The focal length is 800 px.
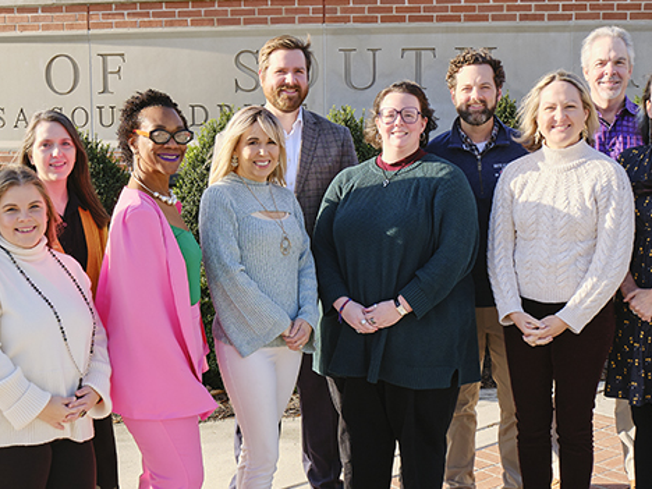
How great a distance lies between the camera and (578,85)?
3247 millimetres

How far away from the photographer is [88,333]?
2.62 metres

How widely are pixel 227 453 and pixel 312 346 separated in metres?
1.38

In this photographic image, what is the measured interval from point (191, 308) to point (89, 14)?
198 inches

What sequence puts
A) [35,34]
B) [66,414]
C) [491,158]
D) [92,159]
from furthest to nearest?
1. [35,34]
2. [92,159]
3. [491,158]
4. [66,414]

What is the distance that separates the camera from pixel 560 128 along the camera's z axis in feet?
10.5

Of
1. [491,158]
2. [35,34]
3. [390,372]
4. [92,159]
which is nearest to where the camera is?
[390,372]

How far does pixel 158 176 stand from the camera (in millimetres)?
2946

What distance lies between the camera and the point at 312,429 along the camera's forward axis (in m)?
3.65

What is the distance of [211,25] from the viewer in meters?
6.95

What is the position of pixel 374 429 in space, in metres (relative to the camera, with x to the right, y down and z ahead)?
(0.19, 0.75, 3.24)

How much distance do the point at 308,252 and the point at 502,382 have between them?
1.25m

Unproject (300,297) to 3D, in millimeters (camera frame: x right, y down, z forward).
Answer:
(-103, 209, 3144)

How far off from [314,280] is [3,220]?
120 centimetres

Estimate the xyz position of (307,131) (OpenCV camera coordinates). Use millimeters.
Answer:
(-90, -529, 3739)

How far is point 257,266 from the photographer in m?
3.03

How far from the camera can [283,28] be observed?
695cm

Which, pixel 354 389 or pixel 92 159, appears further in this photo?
pixel 92 159

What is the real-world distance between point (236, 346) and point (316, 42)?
14.7ft

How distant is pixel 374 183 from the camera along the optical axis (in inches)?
128

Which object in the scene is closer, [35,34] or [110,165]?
[110,165]

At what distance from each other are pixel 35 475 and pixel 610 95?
3.07 meters

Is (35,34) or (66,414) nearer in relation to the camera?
(66,414)
